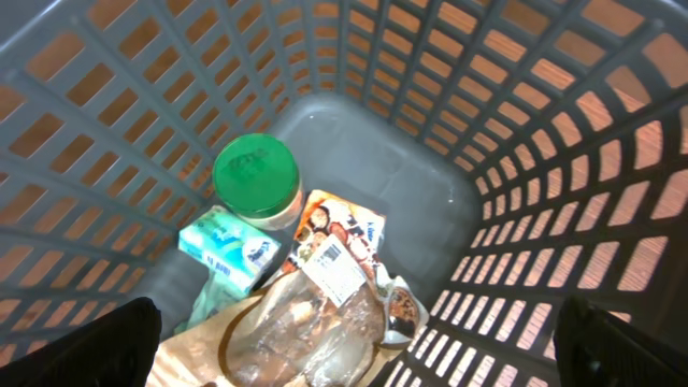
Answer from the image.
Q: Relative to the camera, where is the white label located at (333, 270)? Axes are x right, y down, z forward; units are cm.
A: [-1.0, 6.3, 29.1]
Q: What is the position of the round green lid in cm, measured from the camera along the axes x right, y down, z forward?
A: [-7.2, -2.1, 27.7]
